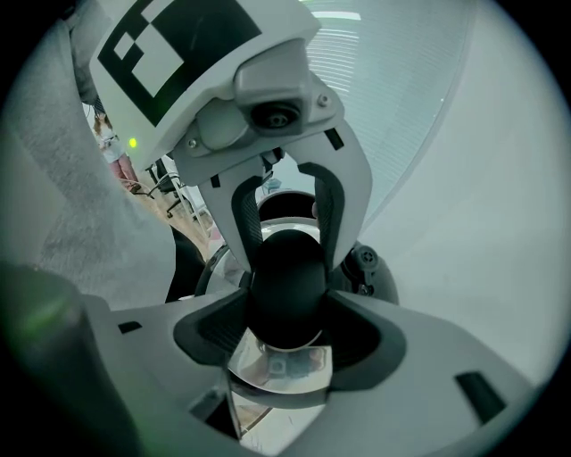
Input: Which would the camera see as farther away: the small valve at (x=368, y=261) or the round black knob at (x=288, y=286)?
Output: Farther: the small valve
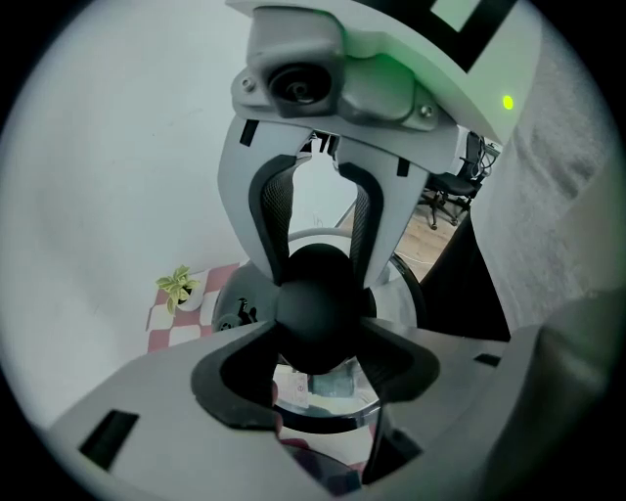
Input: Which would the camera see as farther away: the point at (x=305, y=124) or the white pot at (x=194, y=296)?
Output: Farther: the white pot at (x=194, y=296)
